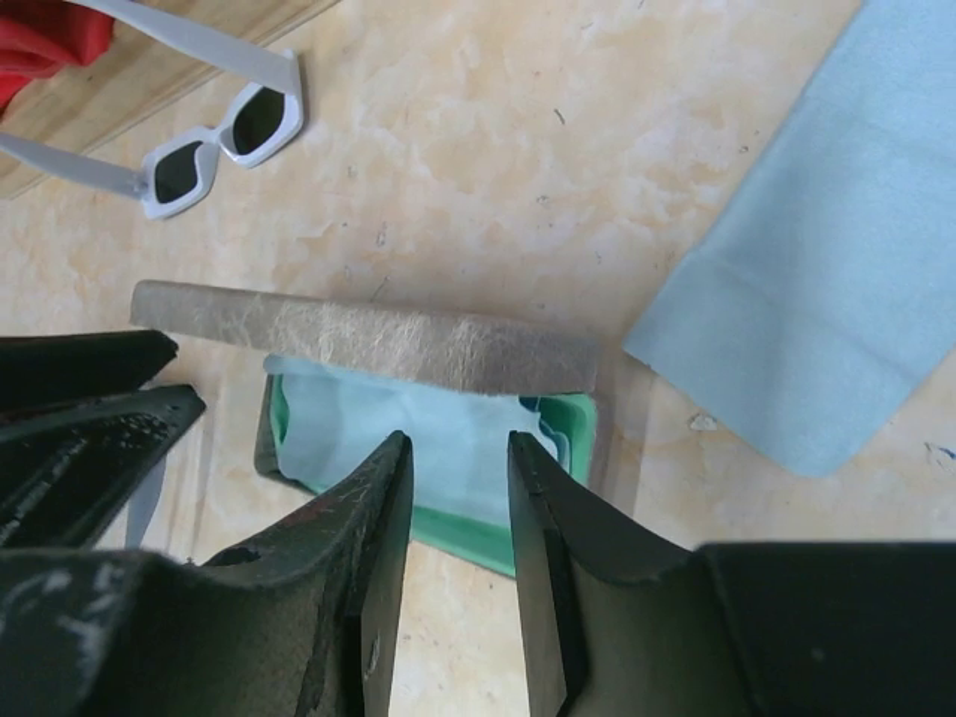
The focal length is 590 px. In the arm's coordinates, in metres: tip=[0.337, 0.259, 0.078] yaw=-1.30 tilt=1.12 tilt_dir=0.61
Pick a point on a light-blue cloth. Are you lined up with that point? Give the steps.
Light-blue cloth: pixel (808, 314)
Spot straight below the gripper: (552, 443)
Error right in the picture ≈ 0.075 m
Error up in the picture ≈ 0.035 m
Picture right, in the arm's axes = (cos(yaw), sin(yaw)) = (cos(-1.30), sin(-1.30)) = (0.267, -0.964)
Picture up, in the arm's axes = (-sin(yaw), cos(yaw)) = (0.964, 0.267)
Move = error right × picture right + error up × picture up = 0.075 × (0.267, -0.964) + 0.035 × (0.964, 0.267) = (0.054, -0.063) m
Target = tip + move = (0.337, 0.259) + (0.054, -0.063) = (0.391, 0.196) m
Length of the move = √(0.054² + (-0.063)²) = 0.083 m
Lined up (within 0.02 m)? 0.083 ≥ 0.02, so no
